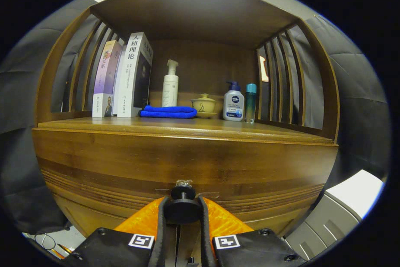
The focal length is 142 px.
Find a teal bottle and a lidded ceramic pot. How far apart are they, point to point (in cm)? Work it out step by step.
Teal bottle: pixel (250, 102), depth ~ 39.7 cm
Lidded ceramic pot: pixel (203, 105), depth ~ 39.0 cm
Offset in the image plane ~ 15.5 cm
Depth offset = 39.7 - 39.0 = 0.7 cm
Distance = sqrt(offset in the image plane**2 + depth offset**2) = sqrt(15.5**2 + 0.7**2) = 15.5 cm
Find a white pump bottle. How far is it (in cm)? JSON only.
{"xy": [169, 85], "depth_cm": 36.5}
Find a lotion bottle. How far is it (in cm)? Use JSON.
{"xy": [233, 102], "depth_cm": 38.7}
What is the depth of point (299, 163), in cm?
14.7
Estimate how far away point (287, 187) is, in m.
0.155
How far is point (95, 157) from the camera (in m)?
0.147
